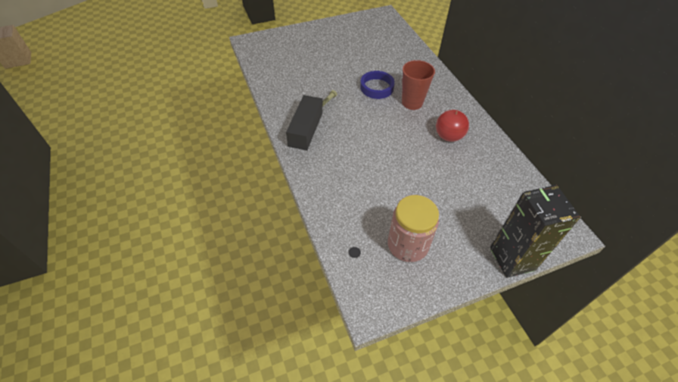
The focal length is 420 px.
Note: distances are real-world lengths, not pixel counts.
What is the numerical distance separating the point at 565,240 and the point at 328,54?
2.683ft

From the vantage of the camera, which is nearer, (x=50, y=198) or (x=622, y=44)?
(x=622, y=44)

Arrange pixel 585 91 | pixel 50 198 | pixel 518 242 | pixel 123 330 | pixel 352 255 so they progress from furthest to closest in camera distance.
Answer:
pixel 50 198
pixel 123 330
pixel 585 91
pixel 352 255
pixel 518 242

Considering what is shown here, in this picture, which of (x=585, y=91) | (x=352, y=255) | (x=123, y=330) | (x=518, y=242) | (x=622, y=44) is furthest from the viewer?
(x=123, y=330)

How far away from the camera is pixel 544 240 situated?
2.351 feet

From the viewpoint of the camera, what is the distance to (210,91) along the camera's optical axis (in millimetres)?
2575

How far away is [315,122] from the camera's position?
1045 millimetres

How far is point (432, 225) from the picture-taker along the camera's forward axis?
29.49 inches

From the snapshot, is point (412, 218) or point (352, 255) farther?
point (352, 255)

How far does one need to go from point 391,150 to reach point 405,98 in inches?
6.46

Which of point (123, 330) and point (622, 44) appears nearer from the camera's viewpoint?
point (622, 44)

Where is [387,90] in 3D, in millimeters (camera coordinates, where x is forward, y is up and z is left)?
(1123, 269, -129)

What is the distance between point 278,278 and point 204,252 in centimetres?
36.5

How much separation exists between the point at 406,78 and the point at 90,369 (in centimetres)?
156.3

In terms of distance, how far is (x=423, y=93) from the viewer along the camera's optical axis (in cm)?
106.6

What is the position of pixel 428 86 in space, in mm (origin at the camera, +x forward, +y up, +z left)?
(1053, 264, -226)

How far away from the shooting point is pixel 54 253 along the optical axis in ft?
6.17

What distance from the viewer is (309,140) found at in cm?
102.1

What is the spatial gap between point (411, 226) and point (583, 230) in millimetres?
417

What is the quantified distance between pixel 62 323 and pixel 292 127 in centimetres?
140.1

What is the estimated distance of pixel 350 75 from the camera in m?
1.20

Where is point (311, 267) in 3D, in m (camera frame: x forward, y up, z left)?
(1.856, -0.341, 0.123)

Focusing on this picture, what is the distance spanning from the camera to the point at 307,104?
41.16 inches
